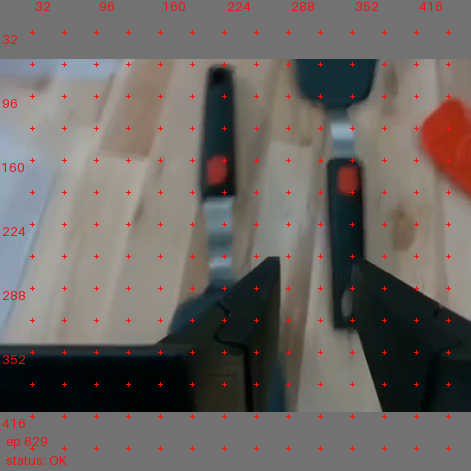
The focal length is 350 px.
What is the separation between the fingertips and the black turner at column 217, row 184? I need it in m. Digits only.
0.144
